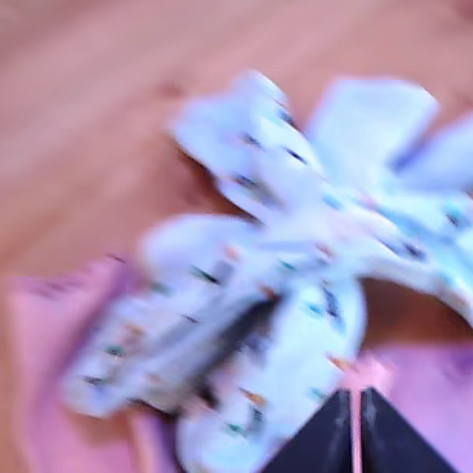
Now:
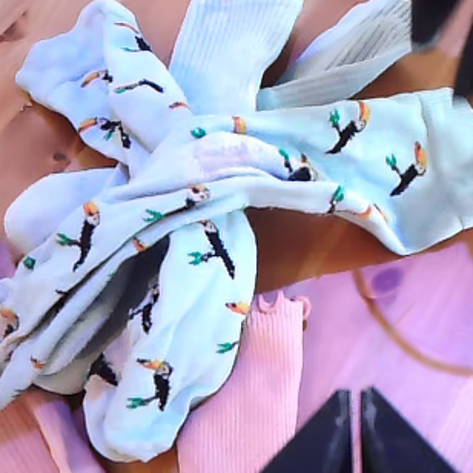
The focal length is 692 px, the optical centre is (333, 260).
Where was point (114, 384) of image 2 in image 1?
[213, 409]
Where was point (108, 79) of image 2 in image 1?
[251, 142]
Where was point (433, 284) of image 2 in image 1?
out of view
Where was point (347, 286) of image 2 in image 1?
[435, 362]
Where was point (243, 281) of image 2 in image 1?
[347, 340]
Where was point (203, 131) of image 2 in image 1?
[336, 201]
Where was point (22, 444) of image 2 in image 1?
[113, 450]
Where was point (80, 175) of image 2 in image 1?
[212, 221]
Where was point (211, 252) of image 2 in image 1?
[325, 308]
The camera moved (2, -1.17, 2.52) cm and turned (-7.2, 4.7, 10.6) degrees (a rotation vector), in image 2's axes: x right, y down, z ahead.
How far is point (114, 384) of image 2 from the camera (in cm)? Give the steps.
Match in image 1: (213, 409)
Lens distortion: small
Without the rotation = (213, 409) rotated by (7.2, -4.7, -10.6) degrees = (179, 347)
Parallax in x = 179 - 114 = 65 px
Pixels from centre = 179 - 333 = -154 px
Depth = (focal length · move right - pixels from centre · move ahead) / parallax = (692 · 2 - (-154) · 2.52) / 65 = (1384 - (-388.08)) / 65 = 1772.08 / 65 = 27.3 cm
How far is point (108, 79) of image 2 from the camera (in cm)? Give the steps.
Match in image 1: (251, 142)
Lens distortion: small
Without the rotation = (251, 142) rotated by (7.2, -4.7, -10.6) degrees = (160, 72)
Parallax in x = 160 - 108 = 52 px
Pixels from centre = 160 - 333 = -173 px
Depth = (focal length · move right - pixels from centre · move ahead) / parallax = (692 · 2 - (-173) · 2.52) / 52 = (1384 - (-435.96)) / 52 = 1819.96 / 52 = 35.0 cm
